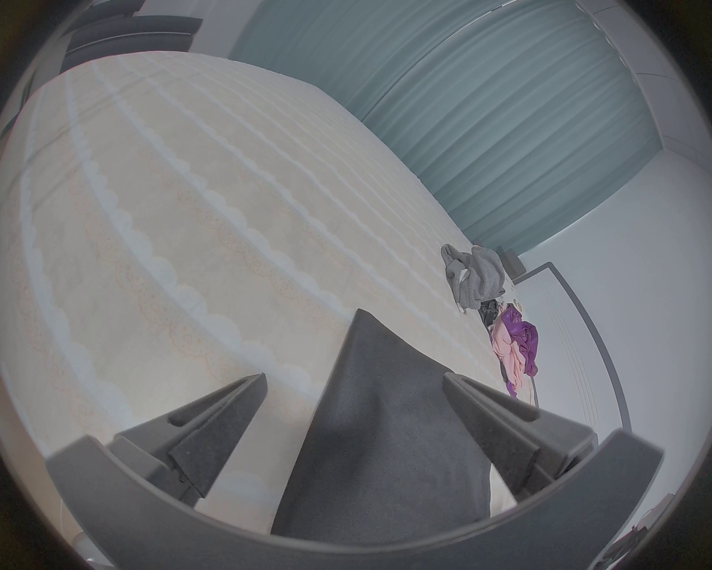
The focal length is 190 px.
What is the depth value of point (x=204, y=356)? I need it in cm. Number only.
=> 9.2
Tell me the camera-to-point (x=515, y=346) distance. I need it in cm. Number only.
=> 45.0
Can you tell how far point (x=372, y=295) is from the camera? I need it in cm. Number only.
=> 21.9
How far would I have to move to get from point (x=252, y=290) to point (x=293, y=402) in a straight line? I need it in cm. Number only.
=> 8.5
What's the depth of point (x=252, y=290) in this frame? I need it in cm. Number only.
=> 13.3
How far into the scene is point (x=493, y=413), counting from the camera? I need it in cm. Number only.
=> 5.1
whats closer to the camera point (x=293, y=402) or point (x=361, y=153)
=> point (x=293, y=402)
